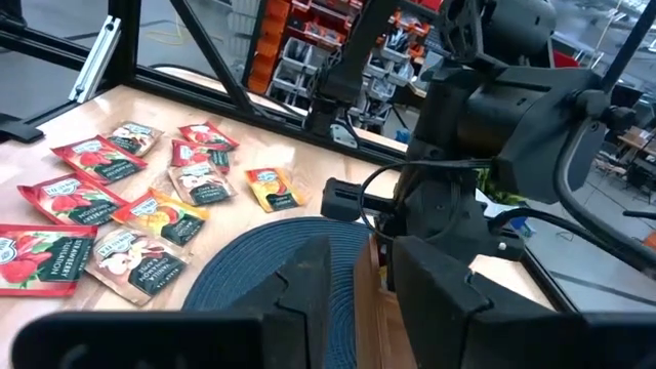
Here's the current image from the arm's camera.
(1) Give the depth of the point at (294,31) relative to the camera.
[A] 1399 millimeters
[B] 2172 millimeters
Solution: B
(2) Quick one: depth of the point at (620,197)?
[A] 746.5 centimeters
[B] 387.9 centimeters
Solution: B
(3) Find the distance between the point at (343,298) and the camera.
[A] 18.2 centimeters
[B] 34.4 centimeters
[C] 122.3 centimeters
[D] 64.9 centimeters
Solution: B
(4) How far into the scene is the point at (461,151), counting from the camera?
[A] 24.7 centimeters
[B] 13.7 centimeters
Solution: A
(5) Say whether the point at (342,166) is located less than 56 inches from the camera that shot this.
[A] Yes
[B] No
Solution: A
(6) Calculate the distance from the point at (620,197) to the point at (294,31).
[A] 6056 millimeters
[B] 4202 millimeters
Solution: B
